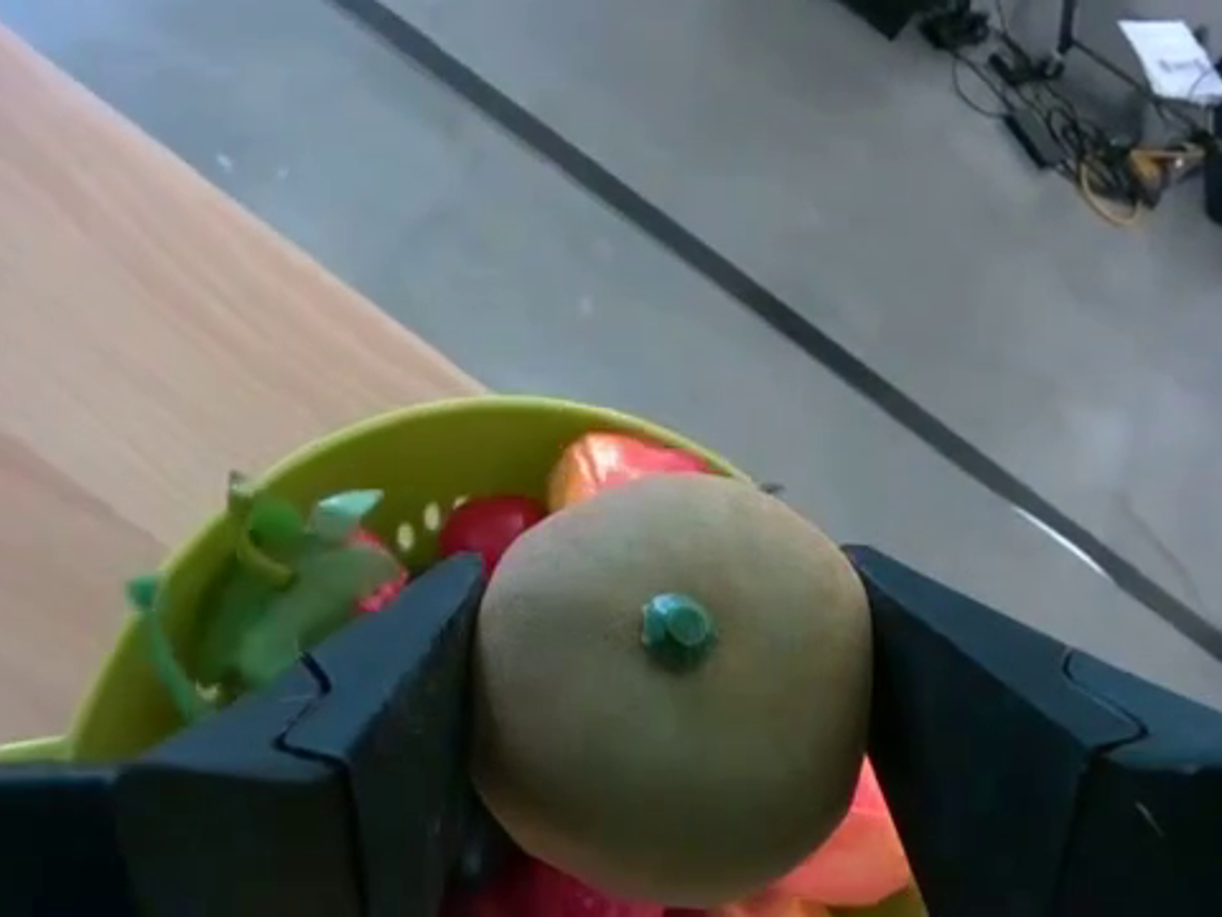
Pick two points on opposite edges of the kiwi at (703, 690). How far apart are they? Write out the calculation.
True span ≈ 4.1 cm
Endpoints: (478, 686), (868, 693)
Span in pixels = √((868 - 478)² + (693 - 686)²) = 390 px
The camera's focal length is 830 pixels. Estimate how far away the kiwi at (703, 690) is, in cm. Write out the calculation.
Distance = focal length × true span / span in pixels = 830 × 4.1 / 390 = 8.7 cm
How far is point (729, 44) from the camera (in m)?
2.04
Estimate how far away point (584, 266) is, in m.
1.60
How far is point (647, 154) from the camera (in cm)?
178.3
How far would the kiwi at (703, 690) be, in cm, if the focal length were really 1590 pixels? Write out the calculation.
Distance = focal length × true span / span in pixels = 1590 × 4.1 / 390 = 16.7 cm
